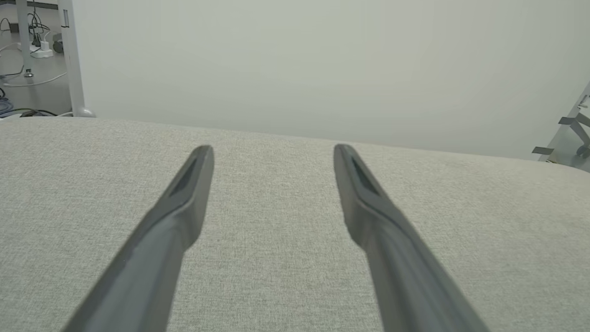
Camera distance of point (x=250, y=284)?
Answer:
240 millimetres
which of point (x=196, y=206) and point (x=326, y=300) does the camera see from farther away
Answer:
point (x=326, y=300)
what depth is point (x=73, y=205) at
Answer:
261 millimetres
